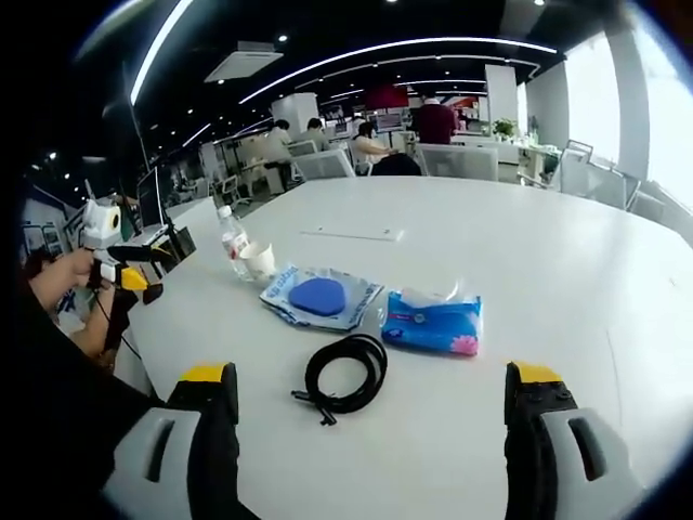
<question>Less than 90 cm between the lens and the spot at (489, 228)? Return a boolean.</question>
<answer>true</answer>
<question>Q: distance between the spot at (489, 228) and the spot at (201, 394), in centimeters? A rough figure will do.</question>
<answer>approx. 63 cm</answer>
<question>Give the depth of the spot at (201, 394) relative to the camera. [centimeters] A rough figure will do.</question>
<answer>approx. 6 cm</answer>
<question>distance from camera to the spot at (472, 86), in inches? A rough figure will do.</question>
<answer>approx. 141 in</answer>
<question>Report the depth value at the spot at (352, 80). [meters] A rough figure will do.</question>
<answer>approx. 4.16 m</answer>
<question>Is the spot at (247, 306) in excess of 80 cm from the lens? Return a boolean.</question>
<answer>false</answer>
